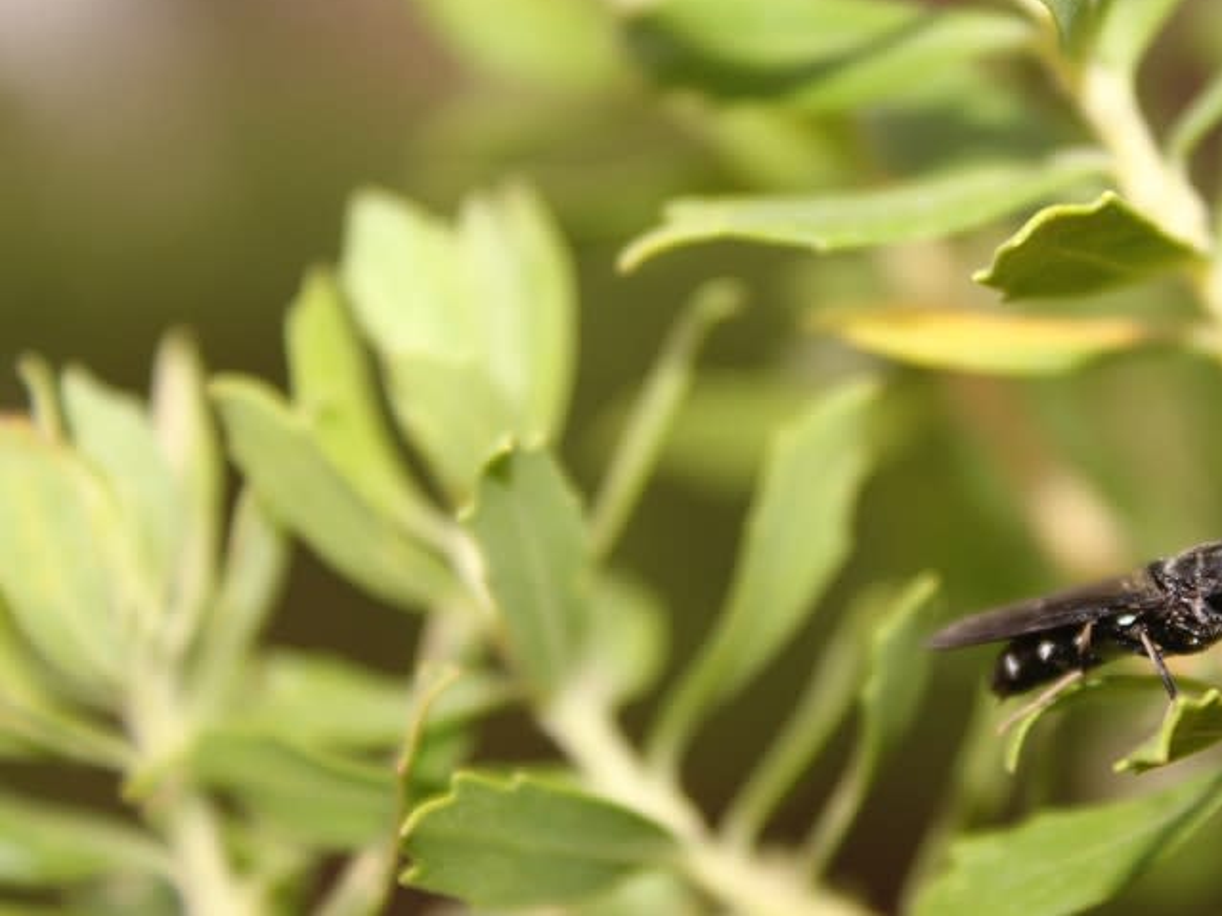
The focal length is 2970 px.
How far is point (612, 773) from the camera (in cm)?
11.1
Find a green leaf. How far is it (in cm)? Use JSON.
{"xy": [871, 209], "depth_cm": 10.1}
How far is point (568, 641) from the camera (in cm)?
10.8
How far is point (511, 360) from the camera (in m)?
0.110
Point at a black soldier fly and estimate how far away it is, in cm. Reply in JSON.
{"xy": [1167, 603], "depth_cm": 10.3}
